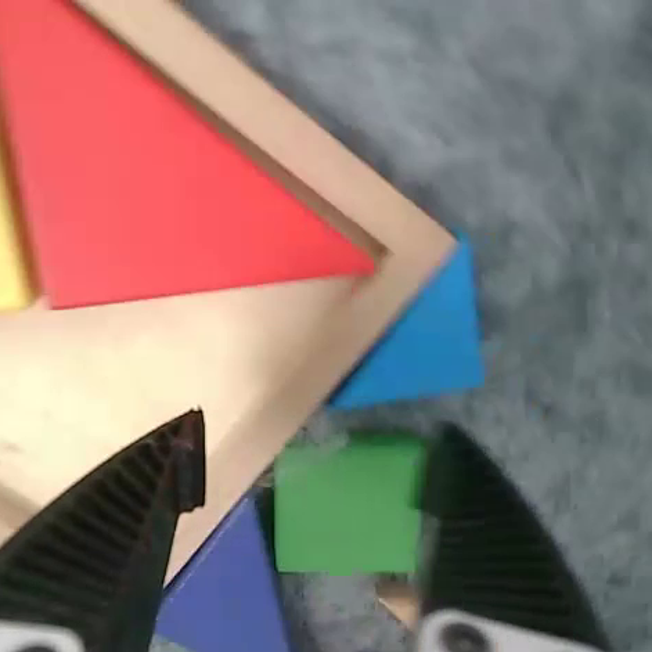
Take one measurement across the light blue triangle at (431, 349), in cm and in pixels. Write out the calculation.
Actual size ≈ 2.3 cm
Edges: (395, 320), (475, 385)
Size in pixels = sqrt((475 - 395)^2 + (385 - 320)^2) = 103 px
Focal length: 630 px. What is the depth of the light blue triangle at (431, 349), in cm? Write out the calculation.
Depth = focal length * actual size / size in pixels = 630 * 2.3 / 103 = 14.1 cm
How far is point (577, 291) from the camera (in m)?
0.136
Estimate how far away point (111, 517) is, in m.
0.097
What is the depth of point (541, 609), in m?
0.077
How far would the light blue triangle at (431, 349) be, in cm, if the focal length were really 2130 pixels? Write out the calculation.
Depth = focal length * actual size / size in pixels = 2130 * 2.3 / 103 = 47.6 cm
